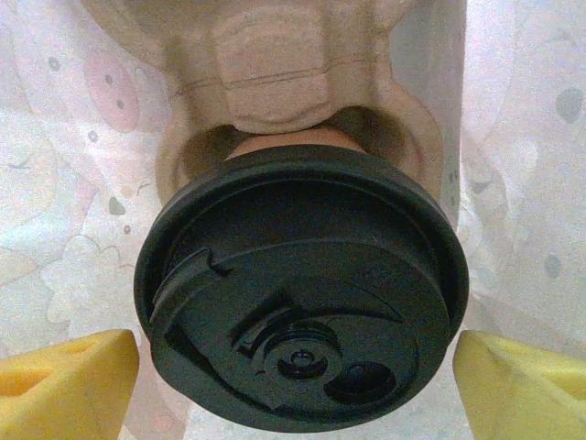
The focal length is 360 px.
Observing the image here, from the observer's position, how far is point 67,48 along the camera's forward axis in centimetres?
10.3

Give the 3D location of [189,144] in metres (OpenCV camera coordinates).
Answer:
(-0.037, -0.028, 0.131)

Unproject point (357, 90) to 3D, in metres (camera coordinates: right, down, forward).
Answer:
(0.021, -0.042, 0.116)

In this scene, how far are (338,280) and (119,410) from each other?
6.3cm

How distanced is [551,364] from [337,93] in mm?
92

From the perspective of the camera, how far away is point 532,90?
0.282ft

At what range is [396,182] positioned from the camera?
0.252ft

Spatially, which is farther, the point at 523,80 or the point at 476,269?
the point at 476,269

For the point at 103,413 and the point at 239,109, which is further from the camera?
the point at 239,109

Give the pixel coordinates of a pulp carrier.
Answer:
(265, 55)

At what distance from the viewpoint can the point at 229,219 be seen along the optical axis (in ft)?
0.26

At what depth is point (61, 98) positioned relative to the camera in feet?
0.33

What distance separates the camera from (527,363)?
7.2 cm

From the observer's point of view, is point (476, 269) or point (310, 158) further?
point (476, 269)

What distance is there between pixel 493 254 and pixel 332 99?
0.07 metres

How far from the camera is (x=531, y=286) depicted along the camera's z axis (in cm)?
10.2

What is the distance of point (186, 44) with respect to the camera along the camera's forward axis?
0.12 metres

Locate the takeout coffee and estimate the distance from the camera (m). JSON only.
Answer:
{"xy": [302, 293], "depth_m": 0.074}

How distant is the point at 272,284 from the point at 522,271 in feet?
0.26
